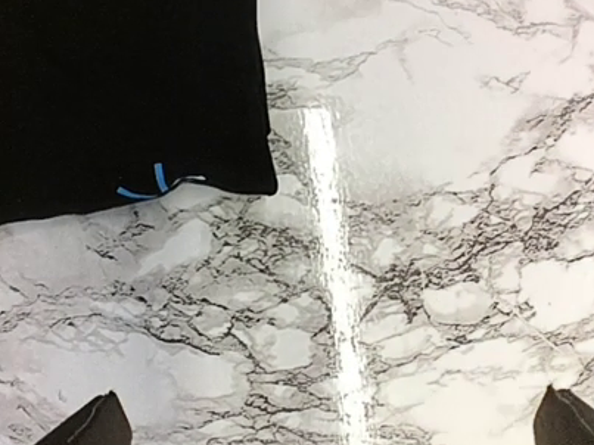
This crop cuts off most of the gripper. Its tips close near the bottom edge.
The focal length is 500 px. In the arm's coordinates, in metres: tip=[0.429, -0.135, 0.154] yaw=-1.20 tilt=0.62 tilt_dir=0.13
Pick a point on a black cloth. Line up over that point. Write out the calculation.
Black cloth: at (55, 43)
Spot straight below the gripper: (284, 330)
Offset right in the image ~ -0.116 m
Offset up in the image ~ 0.135 m
Image right, in the arm's axes = (cos(yaw), sin(yaw)) = (cos(-1.20), sin(-1.20)) = (0.362, -0.932)
Image up, in the arm's axes = (-sin(yaw), cos(yaw)) = (0.932, 0.362)
Move = offset right * image right + offset up * image up = -0.116 * (0.362, -0.932) + 0.135 * (0.932, 0.362) = (0.084, 0.157) m
New position = tip + move = (0.429, -0.135) + (0.084, 0.157) = (0.513, 0.022) m
Distance to move = sqrt(0.084**2 + 0.157**2) = 0.178 m
Lined up before the move (within 0.02 m)? 0.178 >= 0.02, so no
